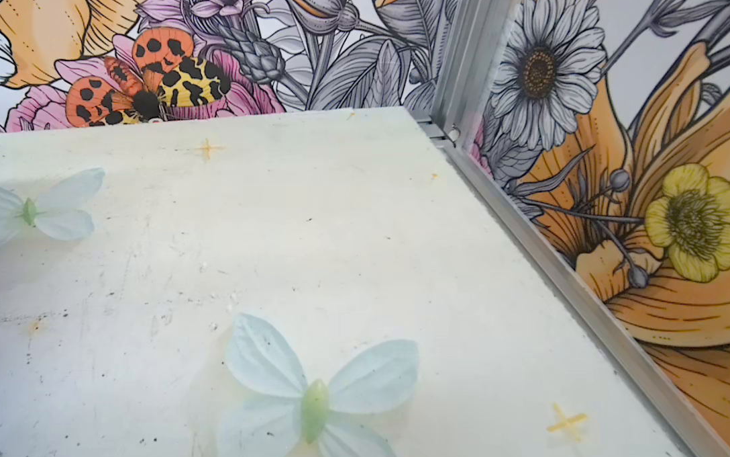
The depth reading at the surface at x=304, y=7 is 16.1 inches.
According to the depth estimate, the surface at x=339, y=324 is 10.3 inches from the camera.
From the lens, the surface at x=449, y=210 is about 14.2 inches away.
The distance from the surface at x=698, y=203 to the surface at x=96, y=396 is 14.2 inches.
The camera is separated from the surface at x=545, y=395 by 10.1 inches.
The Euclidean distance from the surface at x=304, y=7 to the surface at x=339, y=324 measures 11.1 inches.
